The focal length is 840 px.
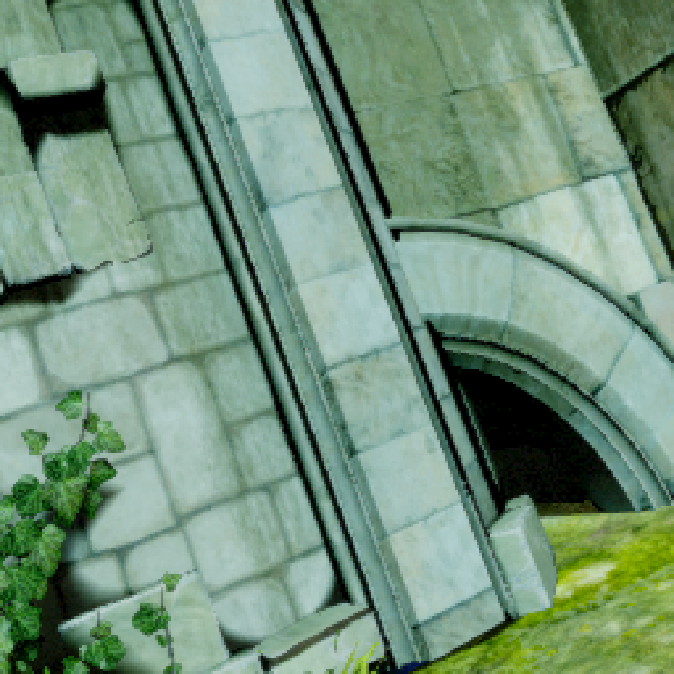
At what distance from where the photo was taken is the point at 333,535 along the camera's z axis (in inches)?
172

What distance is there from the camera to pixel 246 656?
4.09 meters

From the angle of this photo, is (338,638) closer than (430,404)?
Yes

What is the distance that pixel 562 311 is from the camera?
5.63m

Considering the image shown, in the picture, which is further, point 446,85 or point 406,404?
point 446,85

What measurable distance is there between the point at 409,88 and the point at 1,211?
9.49 feet

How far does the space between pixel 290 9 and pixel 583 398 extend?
314 centimetres

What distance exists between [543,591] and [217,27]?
3.52 meters

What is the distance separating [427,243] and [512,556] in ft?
6.41

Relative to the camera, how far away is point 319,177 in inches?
179

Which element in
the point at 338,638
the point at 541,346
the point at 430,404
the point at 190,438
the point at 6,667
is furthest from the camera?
the point at 541,346

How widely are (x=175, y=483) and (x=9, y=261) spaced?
1.37 meters

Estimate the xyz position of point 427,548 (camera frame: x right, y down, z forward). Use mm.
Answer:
(462, 1073, 4352)

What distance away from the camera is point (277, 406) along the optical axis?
15.0 ft

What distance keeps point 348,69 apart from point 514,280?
5.84 ft

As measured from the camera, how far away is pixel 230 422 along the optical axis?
4.49 m

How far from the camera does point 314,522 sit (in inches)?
180

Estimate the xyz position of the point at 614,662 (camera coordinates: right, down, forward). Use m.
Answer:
(1.18, 1.38, 3.66)

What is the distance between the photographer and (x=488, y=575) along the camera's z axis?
445cm

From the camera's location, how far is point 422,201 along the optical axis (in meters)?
5.56

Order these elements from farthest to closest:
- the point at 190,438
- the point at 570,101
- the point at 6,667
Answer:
the point at 570,101
the point at 190,438
the point at 6,667

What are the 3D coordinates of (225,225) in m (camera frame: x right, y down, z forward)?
(-0.60, -0.60, 4.47)

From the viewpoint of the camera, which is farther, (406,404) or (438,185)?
(438,185)
